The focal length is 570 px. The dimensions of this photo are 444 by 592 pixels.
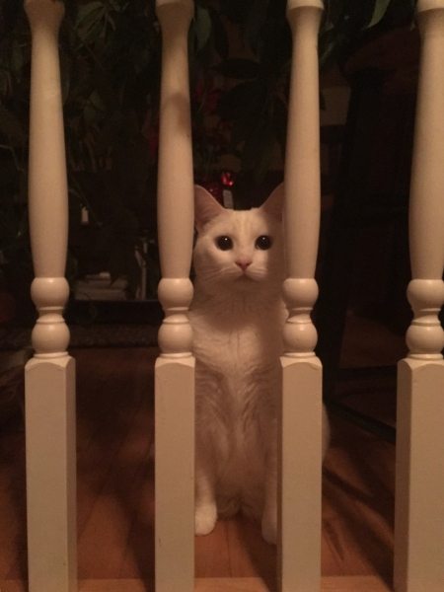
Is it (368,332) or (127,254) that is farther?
(368,332)

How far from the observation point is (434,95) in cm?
59

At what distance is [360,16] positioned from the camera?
71 cm

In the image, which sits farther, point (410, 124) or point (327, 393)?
point (410, 124)

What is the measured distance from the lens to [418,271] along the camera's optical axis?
2.05 ft

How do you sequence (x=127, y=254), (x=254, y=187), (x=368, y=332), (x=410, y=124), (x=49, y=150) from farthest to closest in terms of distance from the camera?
1. (x=368, y=332)
2. (x=410, y=124)
3. (x=254, y=187)
4. (x=127, y=254)
5. (x=49, y=150)

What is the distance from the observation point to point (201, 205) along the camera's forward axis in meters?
0.82

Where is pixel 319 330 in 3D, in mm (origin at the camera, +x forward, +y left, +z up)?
(1232, -210, -74)

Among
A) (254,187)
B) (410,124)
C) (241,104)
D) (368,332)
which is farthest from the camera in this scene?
(368,332)

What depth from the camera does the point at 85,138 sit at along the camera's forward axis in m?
1.10

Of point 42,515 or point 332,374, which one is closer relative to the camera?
point 42,515

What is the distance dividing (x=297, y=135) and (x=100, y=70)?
35 centimetres

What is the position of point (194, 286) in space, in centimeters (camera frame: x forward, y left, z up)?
(88, 4, 1)

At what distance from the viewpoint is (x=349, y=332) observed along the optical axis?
245 centimetres

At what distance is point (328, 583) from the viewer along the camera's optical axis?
2.20ft

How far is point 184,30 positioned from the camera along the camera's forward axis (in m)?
0.61

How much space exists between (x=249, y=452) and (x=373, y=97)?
71cm

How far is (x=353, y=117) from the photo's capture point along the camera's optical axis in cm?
114

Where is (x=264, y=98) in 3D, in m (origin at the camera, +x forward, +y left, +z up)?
(0.80, -0.06, 0.28)

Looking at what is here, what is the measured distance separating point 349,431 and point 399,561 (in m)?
0.60

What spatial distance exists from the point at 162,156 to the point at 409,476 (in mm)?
439

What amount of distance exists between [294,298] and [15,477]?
26.1 inches

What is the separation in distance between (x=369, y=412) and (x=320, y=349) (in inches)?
9.8
